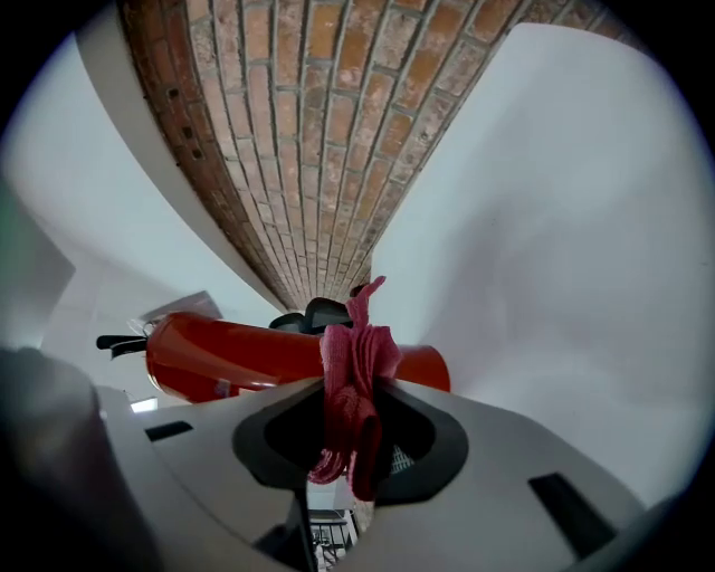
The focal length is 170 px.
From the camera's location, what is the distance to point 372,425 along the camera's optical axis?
0.261 feet

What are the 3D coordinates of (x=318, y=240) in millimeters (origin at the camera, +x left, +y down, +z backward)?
(156, -241, -726)

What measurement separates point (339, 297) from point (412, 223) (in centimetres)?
124.5

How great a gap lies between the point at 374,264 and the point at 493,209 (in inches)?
20.85

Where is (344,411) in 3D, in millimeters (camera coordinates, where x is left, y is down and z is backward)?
(5, 65, -83)

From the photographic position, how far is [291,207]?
1.750 feet

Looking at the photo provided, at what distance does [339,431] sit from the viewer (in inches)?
3.17

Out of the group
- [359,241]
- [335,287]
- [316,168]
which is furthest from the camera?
[335,287]

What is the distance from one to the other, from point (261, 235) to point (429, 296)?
0.752 m

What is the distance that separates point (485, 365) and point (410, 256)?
0.283 m

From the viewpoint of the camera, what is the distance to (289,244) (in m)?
0.767

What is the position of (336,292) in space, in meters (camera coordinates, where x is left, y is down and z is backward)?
(0.144, -0.020, -1.416)

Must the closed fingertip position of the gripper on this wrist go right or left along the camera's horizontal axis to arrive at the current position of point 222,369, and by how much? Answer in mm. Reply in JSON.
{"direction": "left", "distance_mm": 133}

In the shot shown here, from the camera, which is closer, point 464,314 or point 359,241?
point 464,314

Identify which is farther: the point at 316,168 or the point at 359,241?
the point at 359,241

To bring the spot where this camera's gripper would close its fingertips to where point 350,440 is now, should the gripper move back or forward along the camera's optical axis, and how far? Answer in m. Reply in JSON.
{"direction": "back", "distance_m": 0.029}

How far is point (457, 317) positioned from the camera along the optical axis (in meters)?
0.207

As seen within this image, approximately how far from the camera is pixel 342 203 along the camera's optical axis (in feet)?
1.652

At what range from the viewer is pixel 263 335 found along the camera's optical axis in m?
0.184

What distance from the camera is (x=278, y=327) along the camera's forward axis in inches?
27.11

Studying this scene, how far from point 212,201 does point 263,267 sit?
2.013 feet

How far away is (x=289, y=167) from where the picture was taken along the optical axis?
1.243 ft

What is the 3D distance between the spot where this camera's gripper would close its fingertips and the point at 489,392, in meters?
0.160

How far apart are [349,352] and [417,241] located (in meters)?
0.331

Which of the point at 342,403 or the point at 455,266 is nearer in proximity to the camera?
the point at 342,403

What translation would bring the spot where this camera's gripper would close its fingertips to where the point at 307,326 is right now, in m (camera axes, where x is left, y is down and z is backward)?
(0.188, 0.084, -0.590)

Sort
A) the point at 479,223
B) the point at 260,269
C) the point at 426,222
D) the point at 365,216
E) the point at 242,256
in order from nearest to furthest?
the point at 479,223, the point at 426,222, the point at 365,216, the point at 242,256, the point at 260,269
